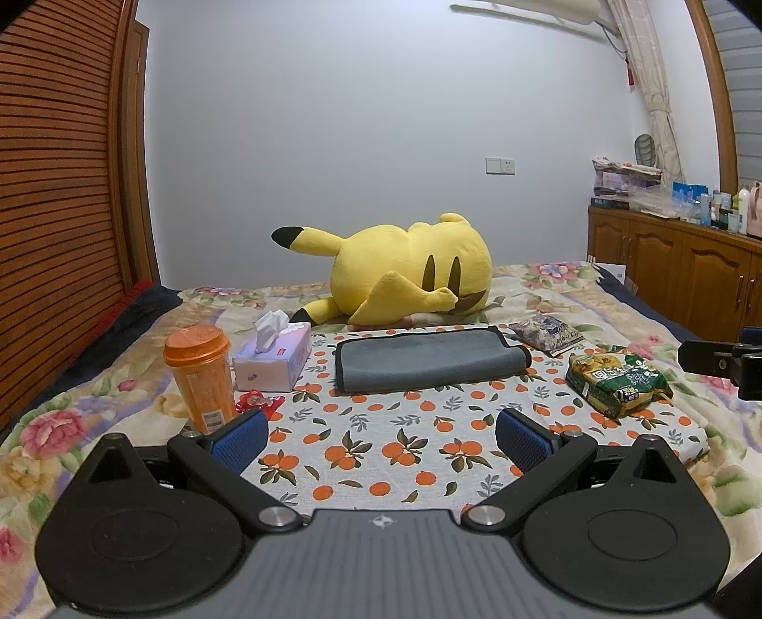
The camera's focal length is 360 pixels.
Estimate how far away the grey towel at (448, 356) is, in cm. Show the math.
Actual span ≈ 30.5 cm
Edge pixels: (334, 370), (527, 348)
Span in pixels = √((527 - 334)² + (370 - 348)²) = 194 px
Distance = focal length · actual span / span in pixels = 360 · 30.5 / 194 = 56.6 cm
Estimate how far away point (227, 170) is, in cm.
164.5
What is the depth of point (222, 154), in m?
1.610
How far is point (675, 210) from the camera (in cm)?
113.6
